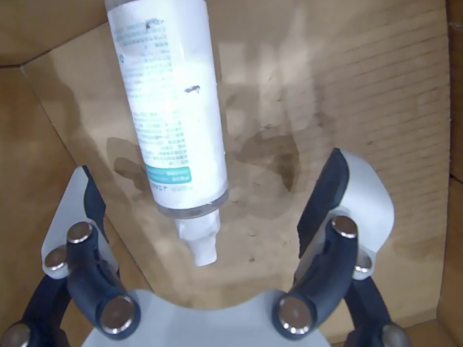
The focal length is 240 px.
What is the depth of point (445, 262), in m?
0.16
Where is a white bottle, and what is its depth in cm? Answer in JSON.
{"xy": [165, 93], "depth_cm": 9.8}
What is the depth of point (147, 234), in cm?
16.9
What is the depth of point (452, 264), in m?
0.15
